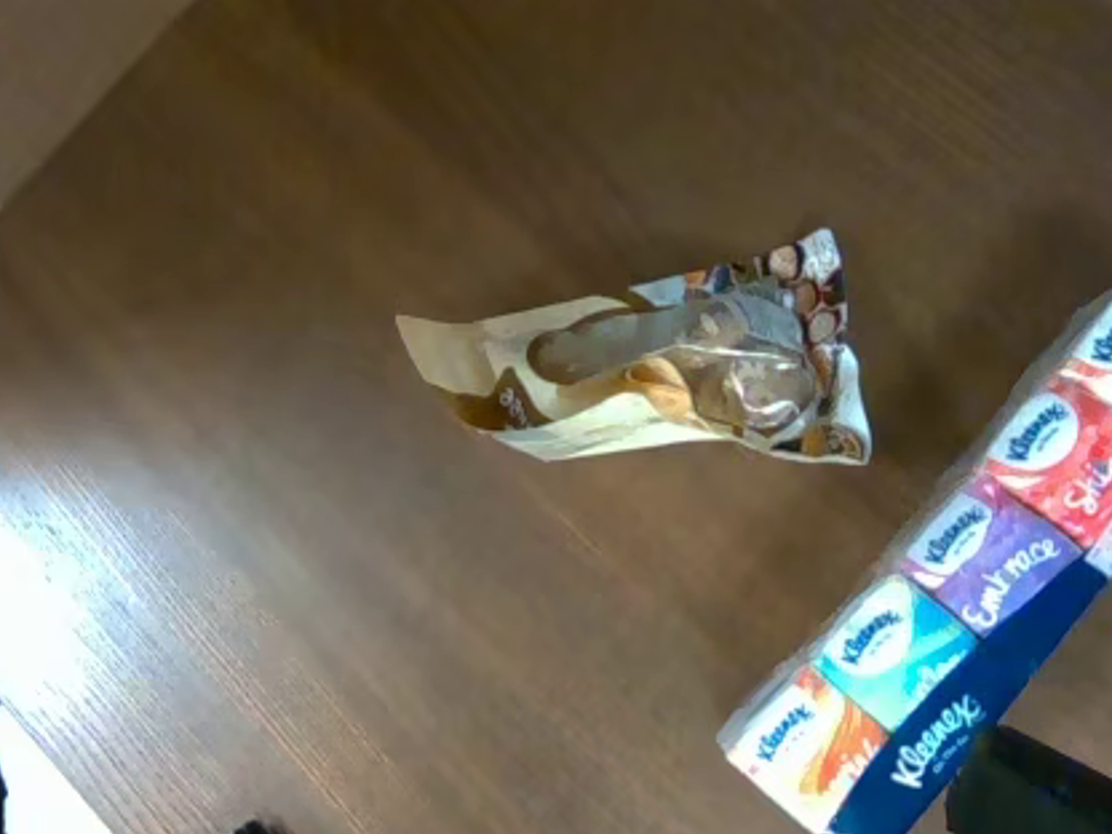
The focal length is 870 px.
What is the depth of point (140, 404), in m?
0.478
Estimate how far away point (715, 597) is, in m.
0.424
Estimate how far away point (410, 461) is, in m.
0.453
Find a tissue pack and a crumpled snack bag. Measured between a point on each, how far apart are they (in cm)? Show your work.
Tissue pack: pixel (1011, 554), depth ≈ 35.2 cm
Crumpled snack bag: pixel (664, 383), depth ≈ 38.6 cm
Difference across the image ≈ 15.5 cm
Depth difference = 38.6 - 35.2 = 3.4 cm
Straight-line distance = √(difference across the image² + depth difference²) = √(15.5² + 3.4²) = 15.9 cm
